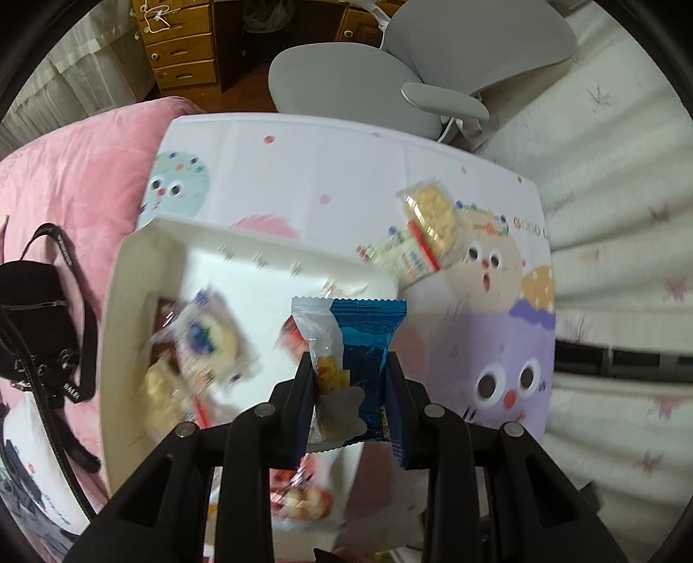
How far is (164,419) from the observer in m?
0.20

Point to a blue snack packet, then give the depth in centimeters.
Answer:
[368,342], 11.0 centimeters

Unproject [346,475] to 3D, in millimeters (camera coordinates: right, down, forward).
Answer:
(1, 161, 198)

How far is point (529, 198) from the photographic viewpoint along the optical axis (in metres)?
0.40

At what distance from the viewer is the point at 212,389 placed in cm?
25.2

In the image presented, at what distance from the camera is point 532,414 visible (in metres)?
0.36

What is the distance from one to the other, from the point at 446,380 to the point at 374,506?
0.20 meters

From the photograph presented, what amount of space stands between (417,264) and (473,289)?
10.2 centimetres

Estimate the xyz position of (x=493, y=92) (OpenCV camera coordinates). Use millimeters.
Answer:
(375, -508, 449)

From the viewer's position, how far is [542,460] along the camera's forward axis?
48mm

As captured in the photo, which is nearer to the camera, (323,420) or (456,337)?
(323,420)

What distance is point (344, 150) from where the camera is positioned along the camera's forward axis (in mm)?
315

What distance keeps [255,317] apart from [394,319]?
0.636 feet

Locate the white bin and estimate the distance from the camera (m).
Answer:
[130, 269], 0.186 m

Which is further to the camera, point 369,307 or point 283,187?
point 283,187

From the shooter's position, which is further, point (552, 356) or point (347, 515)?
point (552, 356)

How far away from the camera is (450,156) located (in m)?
0.36

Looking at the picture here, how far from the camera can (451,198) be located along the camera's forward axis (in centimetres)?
34.7

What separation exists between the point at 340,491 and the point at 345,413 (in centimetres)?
15.5
